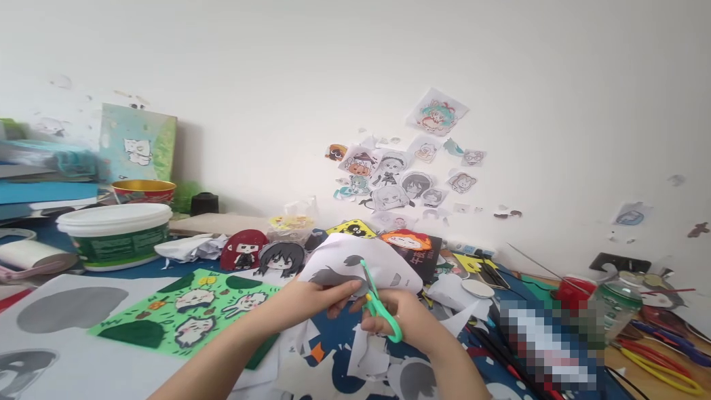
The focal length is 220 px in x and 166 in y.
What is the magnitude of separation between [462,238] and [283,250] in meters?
0.54

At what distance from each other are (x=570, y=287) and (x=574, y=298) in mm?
33

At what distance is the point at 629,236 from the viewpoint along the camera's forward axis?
65.2 centimetres

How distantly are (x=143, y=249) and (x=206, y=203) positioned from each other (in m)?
0.27

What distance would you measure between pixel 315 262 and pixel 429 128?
1.778 feet

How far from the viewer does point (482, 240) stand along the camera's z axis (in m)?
0.68

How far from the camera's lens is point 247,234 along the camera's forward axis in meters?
0.52

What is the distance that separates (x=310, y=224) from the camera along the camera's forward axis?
494 millimetres

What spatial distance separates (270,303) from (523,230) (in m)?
0.77

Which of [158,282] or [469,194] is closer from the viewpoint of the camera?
[158,282]

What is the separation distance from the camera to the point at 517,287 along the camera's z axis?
21.56 inches

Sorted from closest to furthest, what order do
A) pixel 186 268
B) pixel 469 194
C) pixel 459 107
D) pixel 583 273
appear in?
pixel 186 268
pixel 459 107
pixel 469 194
pixel 583 273

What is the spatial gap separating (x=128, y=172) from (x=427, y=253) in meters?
0.94

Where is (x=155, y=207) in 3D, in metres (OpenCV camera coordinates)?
(-0.389, 0.015, 0.490)

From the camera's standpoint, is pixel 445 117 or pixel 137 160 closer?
pixel 445 117

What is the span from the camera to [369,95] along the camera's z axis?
1171mm

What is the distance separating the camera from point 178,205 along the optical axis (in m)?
0.76

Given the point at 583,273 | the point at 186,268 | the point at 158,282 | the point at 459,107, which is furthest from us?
the point at 583,273

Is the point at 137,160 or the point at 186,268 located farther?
the point at 137,160

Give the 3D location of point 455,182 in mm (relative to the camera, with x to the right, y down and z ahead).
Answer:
(313, -74, 631)

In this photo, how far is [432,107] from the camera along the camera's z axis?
548 mm

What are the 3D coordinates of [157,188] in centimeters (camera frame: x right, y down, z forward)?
(-52.6, -4.9, 66.2)

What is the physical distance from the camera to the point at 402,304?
275mm
